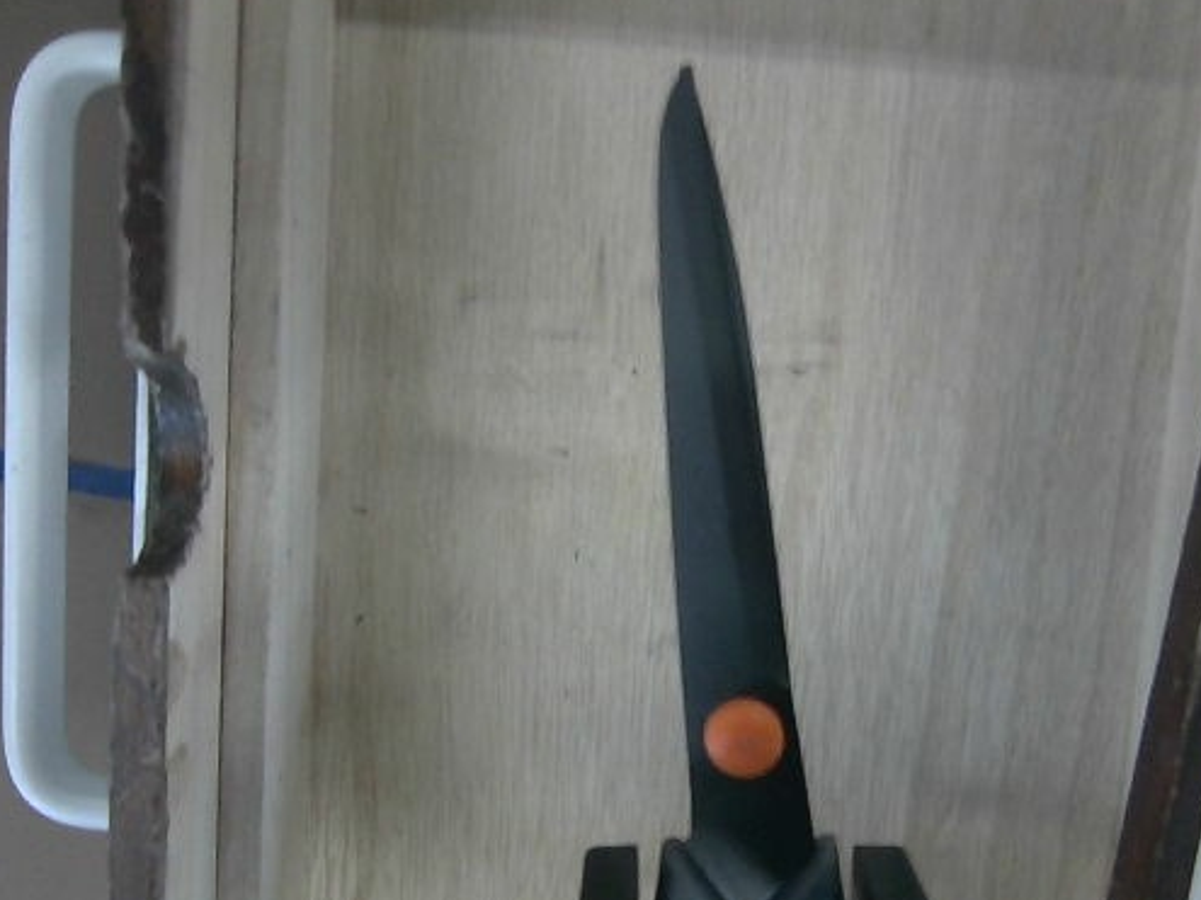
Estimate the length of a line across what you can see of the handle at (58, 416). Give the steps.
Actual size ≈ 16.4 cm
Opposite edges: (52, 818), (65, 37)
Size in the image = √((65 − 52)² + (818 − 37)²) = 781 px
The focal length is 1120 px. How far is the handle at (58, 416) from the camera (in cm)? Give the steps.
Depth = focal length × actual size ÷ size in the image = 1120 × 16.4 ÷ 781 = 23.5 cm
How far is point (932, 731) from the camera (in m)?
0.290
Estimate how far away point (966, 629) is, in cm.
28.7
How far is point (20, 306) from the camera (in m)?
0.231
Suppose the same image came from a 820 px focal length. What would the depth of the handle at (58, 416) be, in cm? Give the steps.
Depth = focal length × actual size ÷ size in the image = 820 × 16.4 ÷ 781 = 17.2 cm
